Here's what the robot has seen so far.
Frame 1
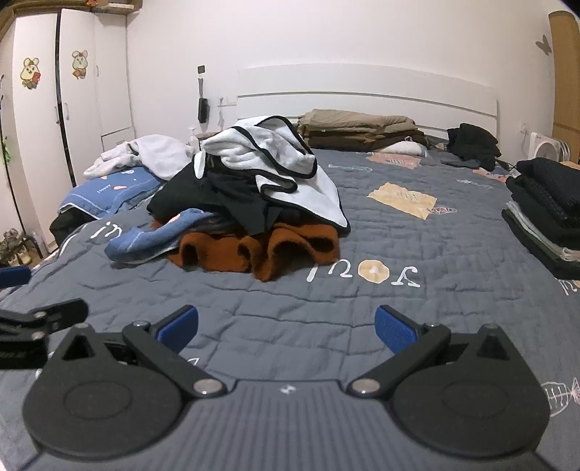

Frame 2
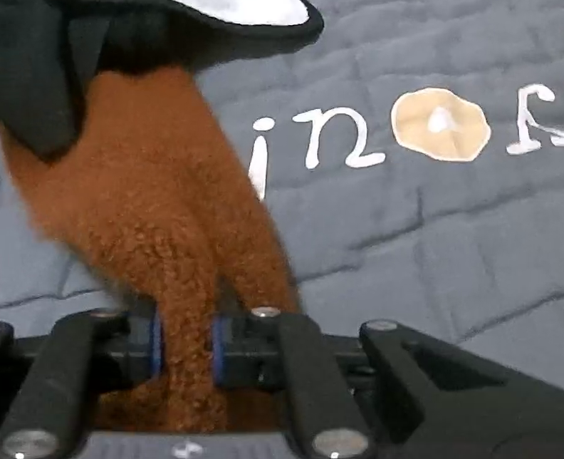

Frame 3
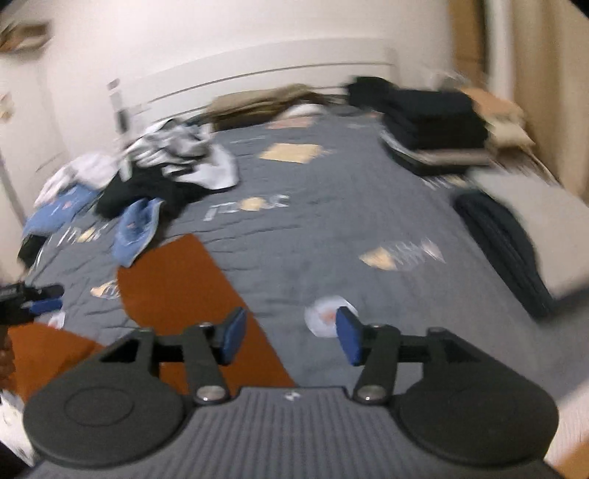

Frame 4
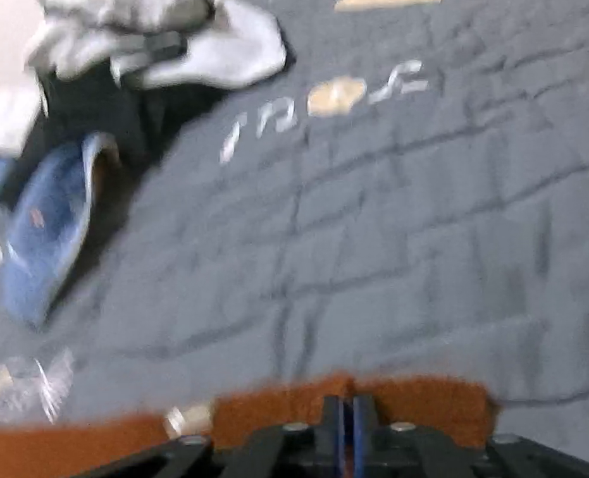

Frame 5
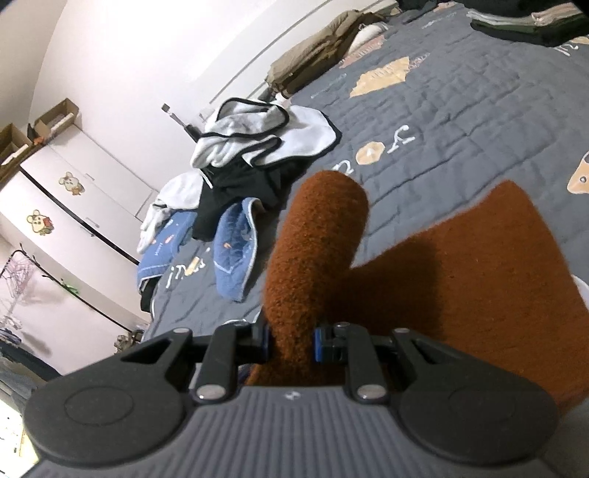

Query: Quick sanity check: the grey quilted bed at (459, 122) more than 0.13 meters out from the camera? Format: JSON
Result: {"value": true}
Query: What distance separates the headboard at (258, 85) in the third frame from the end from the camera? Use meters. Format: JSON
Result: {"value_m": 1.59}
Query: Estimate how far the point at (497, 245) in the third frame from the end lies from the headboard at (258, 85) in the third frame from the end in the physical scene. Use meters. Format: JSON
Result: {"value_m": 1.72}
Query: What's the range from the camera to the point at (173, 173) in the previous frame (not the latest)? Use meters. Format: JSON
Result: {"value_m": 0.44}
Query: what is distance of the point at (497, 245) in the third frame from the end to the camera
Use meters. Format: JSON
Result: {"value_m": 0.37}
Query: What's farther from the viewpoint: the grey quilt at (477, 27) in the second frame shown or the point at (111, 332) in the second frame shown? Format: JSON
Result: {"value": "grey quilt at (477, 27) in the second frame shown"}
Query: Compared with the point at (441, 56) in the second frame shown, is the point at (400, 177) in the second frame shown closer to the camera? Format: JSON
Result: {"value": true}
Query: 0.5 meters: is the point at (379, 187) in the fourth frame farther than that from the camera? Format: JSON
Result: {"value": false}
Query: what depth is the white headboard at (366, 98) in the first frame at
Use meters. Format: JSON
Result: {"value_m": 1.41}
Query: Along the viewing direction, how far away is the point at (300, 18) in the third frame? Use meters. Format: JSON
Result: {"value_m": 1.36}
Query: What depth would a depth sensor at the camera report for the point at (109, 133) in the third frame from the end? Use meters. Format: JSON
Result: {"value_m": 1.76}
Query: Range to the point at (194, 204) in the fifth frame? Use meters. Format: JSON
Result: {"value_m": 1.15}
